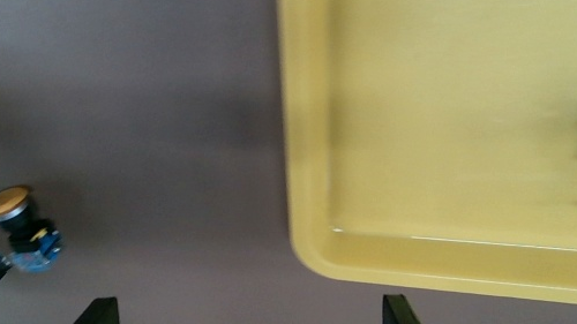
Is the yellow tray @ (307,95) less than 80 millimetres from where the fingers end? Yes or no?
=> No
